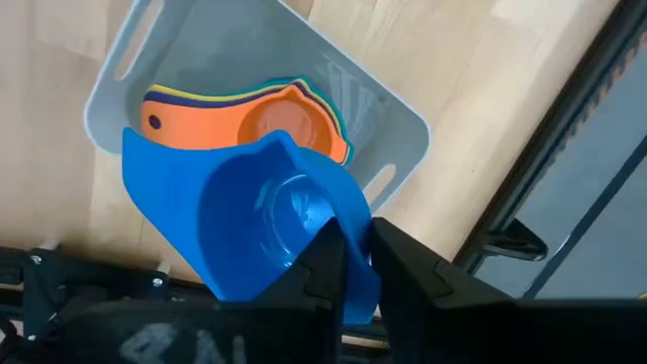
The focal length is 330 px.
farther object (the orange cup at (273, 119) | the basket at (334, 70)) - The basket.
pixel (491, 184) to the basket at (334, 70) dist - 0.203 m.
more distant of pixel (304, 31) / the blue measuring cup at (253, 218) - Pixel (304, 31).
